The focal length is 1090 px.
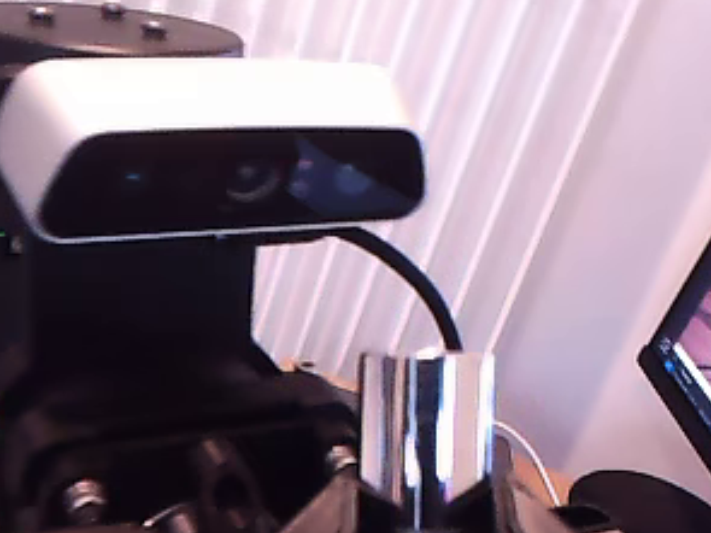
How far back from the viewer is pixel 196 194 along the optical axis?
0.18 m

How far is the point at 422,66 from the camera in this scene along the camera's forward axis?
0.85m

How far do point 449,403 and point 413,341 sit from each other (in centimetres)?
81.1

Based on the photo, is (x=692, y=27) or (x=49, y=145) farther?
(x=692, y=27)

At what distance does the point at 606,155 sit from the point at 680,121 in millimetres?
63

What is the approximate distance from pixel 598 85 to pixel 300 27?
0.770ft

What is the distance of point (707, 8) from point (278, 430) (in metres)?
0.70

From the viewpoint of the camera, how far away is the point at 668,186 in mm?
873

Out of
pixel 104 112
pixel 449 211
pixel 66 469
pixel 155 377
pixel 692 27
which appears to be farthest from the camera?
pixel 449 211

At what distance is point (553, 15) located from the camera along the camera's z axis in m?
0.82

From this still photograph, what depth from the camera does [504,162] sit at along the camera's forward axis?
879mm

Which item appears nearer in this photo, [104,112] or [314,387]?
[104,112]

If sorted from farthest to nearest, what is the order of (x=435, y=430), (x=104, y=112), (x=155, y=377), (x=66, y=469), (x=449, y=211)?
(x=449, y=211) > (x=155, y=377) > (x=66, y=469) > (x=104, y=112) > (x=435, y=430)

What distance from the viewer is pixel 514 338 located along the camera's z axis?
956mm

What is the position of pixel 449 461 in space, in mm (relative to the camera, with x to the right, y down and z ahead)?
(11, 22, 124)

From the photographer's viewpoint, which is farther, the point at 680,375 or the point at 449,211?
the point at 449,211

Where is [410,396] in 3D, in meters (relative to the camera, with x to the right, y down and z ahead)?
(0.006, 0.015, 0.124)

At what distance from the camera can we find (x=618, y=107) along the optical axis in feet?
2.80

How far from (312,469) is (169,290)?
4.9cm

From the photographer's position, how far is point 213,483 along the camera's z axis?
0.19 m

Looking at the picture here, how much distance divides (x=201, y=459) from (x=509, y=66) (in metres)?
0.69

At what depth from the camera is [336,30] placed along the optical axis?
84.4 centimetres

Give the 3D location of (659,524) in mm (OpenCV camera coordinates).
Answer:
(245, 208, 872)
